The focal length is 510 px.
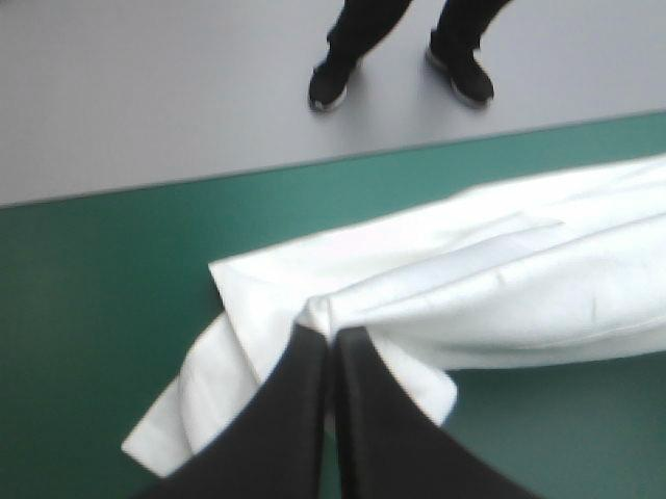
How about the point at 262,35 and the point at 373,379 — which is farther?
the point at 262,35

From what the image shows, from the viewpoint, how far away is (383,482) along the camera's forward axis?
61 mm

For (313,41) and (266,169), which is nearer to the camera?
(266,169)

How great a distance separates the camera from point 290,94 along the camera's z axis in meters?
1.479

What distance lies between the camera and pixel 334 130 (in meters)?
1.423

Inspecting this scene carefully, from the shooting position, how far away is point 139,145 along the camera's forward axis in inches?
54.15

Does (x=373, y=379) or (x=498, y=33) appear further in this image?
(x=498, y=33)

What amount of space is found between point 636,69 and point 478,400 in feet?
5.025

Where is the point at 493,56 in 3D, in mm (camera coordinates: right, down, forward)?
(492, -500, 1544)

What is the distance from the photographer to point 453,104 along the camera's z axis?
147.5cm

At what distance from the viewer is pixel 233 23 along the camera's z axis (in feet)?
5.273

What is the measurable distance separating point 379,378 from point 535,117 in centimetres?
149.4

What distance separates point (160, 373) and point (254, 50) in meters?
1.353

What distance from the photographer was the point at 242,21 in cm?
161.3

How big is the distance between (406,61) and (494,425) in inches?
53.69

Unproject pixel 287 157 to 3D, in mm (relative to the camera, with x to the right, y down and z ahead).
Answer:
(-110, -179, 1377)

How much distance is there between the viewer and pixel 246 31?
5.226 feet
